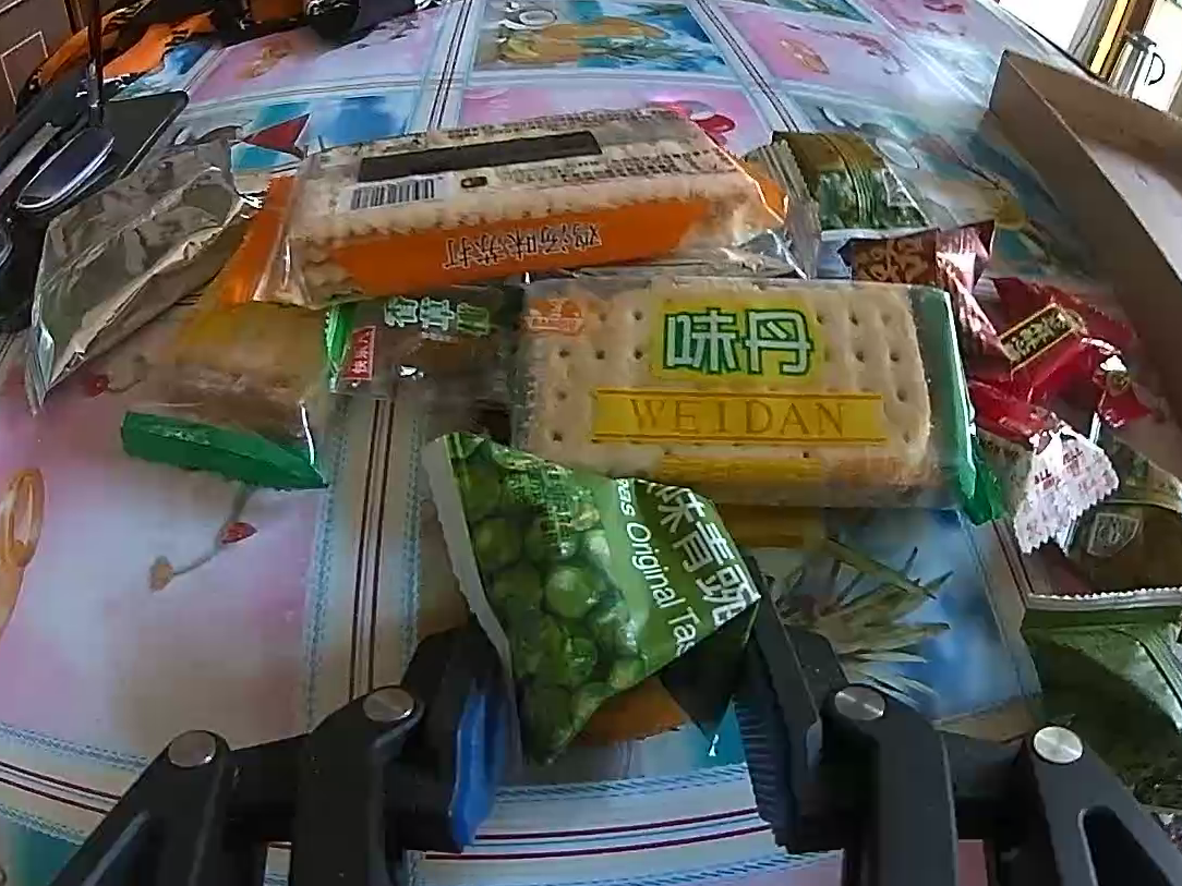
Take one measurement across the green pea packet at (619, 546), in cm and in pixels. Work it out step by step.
Actual span ≈ 4.0 cm
Edges: (471, 607), (716, 508)
Span in the image = sqrt((716 - 471)^2 + (607 - 508)^2) = 264 px
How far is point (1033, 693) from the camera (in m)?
0.123
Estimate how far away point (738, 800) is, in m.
0.108
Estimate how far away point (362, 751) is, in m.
0.069
